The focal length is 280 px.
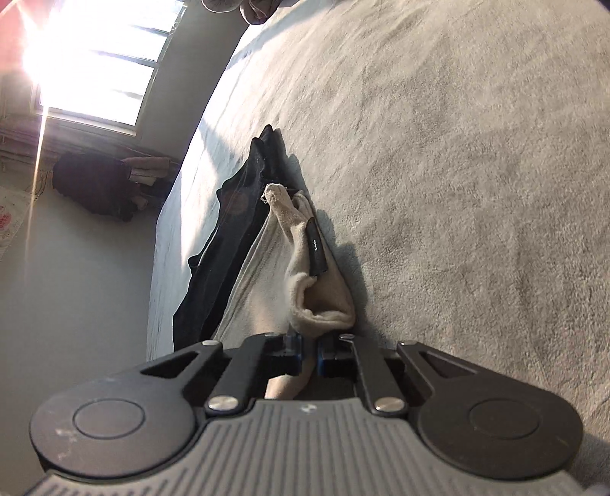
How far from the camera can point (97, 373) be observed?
53.09 inches

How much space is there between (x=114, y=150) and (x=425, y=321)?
2885 millimetres

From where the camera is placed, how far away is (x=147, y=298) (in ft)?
6.495

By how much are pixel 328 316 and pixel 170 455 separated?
0.094 meters

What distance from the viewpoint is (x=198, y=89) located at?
2020 millimetres

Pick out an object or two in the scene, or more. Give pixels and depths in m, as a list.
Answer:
- black garment [229,229]: 0.330 m
- black tag [317,248]: 0.148 m
- beige garment [275,275]: 0.213 m

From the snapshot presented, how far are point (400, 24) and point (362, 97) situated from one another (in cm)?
7.4

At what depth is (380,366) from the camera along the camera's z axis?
0.242 ft

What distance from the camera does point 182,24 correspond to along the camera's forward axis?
1.558m

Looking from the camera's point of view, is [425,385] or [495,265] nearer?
[425,385]

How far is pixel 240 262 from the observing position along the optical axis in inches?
10.69

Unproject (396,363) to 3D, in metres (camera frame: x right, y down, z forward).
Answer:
(0.028, 0.034, 0.080)

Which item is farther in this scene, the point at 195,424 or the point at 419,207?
the point at 419,207

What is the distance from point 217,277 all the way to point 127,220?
99.78 inches

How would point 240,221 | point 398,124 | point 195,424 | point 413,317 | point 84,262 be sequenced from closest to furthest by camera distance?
point 195,424 → point 413,317 → point 398,124 → point 240,221 → point 84,262

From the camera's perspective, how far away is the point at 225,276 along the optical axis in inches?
11.71

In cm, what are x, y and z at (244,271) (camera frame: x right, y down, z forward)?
(-5.5, 1.7, 25.0)

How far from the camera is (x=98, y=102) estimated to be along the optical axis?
6.107ft
